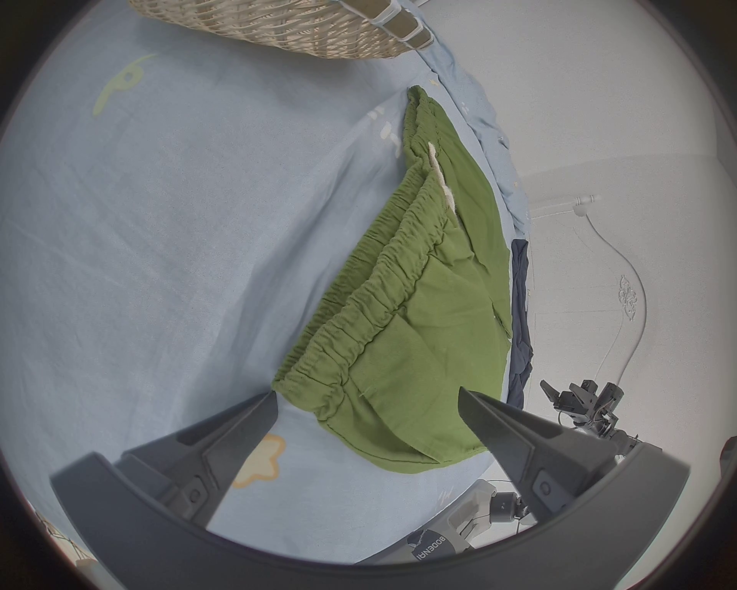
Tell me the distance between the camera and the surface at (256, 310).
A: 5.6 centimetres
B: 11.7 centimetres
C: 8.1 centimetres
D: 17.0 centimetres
C: 8.1 centimetres

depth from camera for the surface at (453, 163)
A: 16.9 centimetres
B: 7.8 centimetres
A: 16.9 centimetres

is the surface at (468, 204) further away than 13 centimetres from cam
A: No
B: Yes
B: Yes

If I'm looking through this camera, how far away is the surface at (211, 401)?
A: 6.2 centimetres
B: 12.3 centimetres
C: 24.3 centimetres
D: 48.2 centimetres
A: 6.2 centimetres

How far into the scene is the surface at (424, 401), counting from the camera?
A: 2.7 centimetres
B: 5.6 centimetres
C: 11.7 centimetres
C: 11.7 centimetres

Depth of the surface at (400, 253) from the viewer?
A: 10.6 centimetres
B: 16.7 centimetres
A: 10.6 centimetres

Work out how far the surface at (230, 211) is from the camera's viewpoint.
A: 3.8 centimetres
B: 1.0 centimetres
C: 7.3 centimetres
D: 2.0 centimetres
C: 7.3 centimetres

